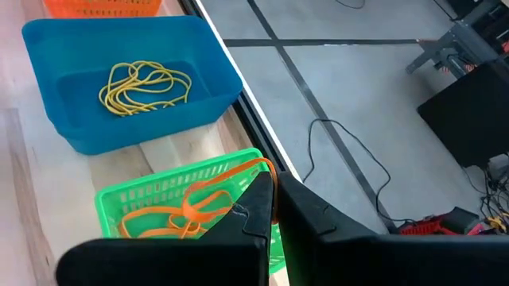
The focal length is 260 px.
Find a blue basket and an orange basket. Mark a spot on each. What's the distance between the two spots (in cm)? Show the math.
Blue basket: at (76, 48), depth ≈ 27.5 cm
Orange basket: at (101, 12), depth ≈ 33.3 cm
Offset across the image ≈ 6.8 cm
Depth offset = 33.3 − 27.5 = 5.8 cm
Total distance = √(offset across the image² + depth offset²) = √(6.8² + 5.8²) = 8.9 cm
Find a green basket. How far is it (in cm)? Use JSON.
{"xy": [156, 190], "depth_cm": 23.0}
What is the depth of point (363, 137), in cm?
175.4
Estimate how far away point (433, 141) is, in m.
2.05
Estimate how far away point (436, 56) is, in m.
2.38
